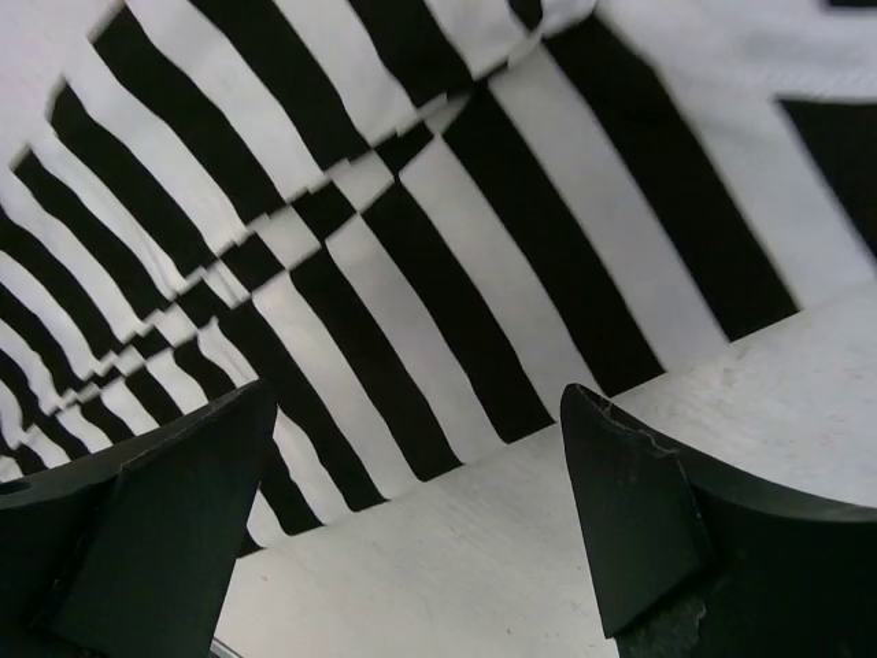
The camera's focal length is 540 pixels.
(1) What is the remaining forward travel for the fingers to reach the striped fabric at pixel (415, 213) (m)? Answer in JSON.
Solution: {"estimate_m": 0.061}
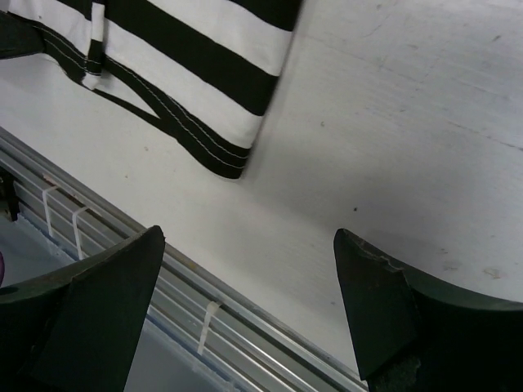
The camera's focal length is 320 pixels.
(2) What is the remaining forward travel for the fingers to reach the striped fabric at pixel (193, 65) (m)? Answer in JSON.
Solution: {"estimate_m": 0.081}
